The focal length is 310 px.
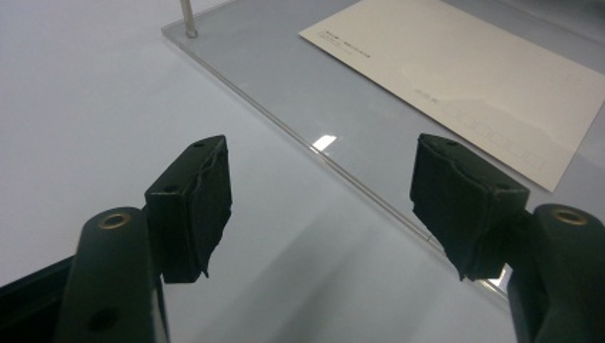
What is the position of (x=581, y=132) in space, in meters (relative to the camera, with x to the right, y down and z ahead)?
(0.170, -0.024, 0.188)

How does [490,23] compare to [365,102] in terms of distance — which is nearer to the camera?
[365,102]

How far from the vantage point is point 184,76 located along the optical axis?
19.2cm

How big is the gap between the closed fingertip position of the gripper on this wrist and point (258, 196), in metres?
0.049

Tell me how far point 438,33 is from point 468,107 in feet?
0.275

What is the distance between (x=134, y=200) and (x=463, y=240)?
0.434ft

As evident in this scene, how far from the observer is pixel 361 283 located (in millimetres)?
126

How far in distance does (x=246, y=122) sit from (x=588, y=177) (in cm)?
19.0

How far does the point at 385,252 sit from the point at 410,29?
0.617ft

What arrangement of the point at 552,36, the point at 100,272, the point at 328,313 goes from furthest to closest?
the point at 552,36 > the point at 328,313 > the point at 100,272

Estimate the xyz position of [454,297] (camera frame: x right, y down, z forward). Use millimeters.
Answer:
(62, 52, 126)

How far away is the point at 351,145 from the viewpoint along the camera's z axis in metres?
0.169

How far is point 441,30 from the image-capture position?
245 millimetres

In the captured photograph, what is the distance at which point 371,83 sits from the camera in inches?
7.91

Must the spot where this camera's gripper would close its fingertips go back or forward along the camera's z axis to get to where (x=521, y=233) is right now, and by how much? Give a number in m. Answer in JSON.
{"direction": "back", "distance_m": 0.037}

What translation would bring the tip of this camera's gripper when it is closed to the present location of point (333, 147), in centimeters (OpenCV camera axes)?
(1.2, -0.8, 5.9)

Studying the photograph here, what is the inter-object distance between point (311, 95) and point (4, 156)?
0.160 m

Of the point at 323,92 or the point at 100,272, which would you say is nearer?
the point at 100,272

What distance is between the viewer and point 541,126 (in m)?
0.189

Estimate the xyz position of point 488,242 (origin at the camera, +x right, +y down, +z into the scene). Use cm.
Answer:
(4.6, 1.7, 7.5)

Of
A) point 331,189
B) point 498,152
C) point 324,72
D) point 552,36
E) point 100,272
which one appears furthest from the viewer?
point 552,36

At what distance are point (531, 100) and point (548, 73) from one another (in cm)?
4.1

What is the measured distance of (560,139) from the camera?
0.183m

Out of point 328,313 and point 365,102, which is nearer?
point 328,313

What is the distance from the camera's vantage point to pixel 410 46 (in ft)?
0.747

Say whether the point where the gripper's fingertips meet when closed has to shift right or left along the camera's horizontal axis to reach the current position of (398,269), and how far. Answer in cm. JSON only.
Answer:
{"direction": "right", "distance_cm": 3.6}

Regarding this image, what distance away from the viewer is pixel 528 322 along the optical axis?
61mm
